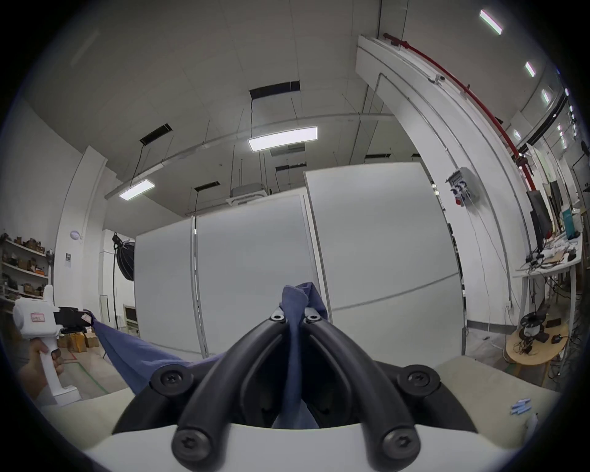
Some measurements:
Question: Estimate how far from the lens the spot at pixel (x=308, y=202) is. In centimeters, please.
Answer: The depth is 140.5 cm.

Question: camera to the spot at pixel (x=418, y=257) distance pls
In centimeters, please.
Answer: Maybe 121.2 cm.

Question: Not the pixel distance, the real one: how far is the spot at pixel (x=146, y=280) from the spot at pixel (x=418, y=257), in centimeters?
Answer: Close to 252.3 cm.

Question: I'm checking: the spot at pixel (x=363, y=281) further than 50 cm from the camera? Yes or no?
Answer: yes

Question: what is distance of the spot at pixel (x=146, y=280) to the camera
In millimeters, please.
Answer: I'd say 1297 mm.

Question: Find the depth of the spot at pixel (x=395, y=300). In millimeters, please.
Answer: Looks like 1131 mm.

